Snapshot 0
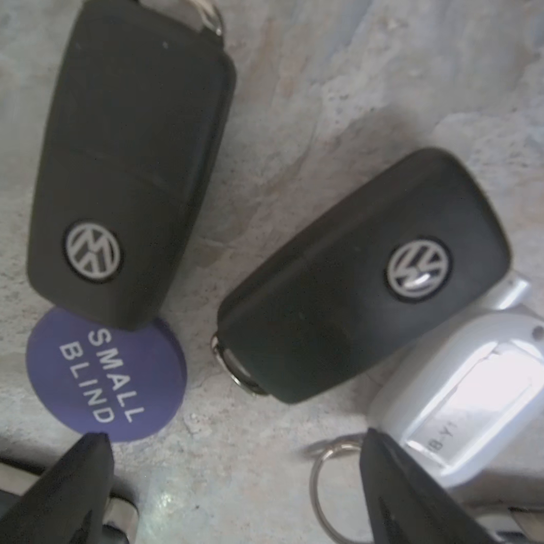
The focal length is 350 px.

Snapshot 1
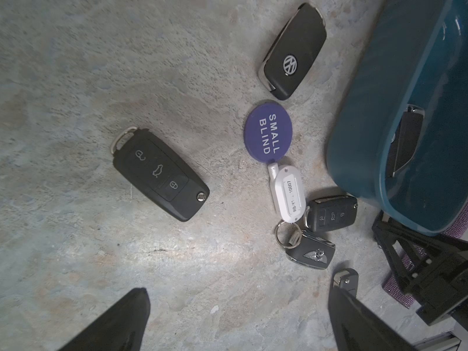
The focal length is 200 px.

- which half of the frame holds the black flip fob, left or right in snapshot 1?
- Left
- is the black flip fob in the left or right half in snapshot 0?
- Right
